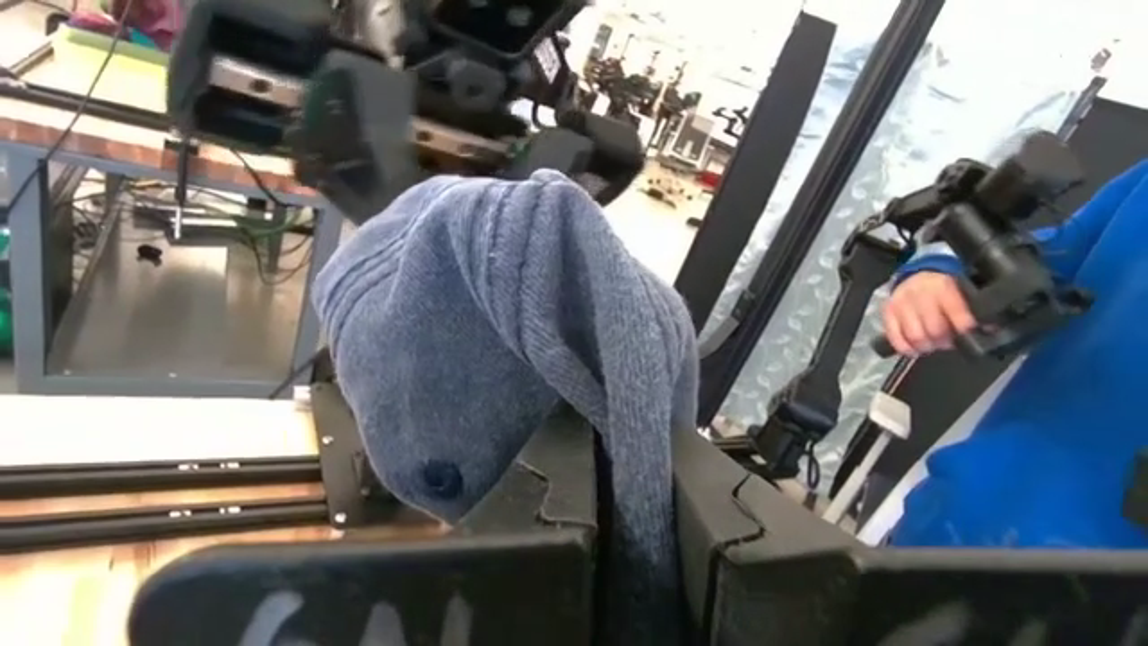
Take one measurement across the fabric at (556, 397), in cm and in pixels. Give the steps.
Actual span: about 6.5 cm
Edges: (429, 514), (674, 290)
Span in the image = sqrt((674 - 429)^2 + (514 - 290)^2) = 332 px
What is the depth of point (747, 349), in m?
0.69
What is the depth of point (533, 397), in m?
0.10
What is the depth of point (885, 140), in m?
2.25
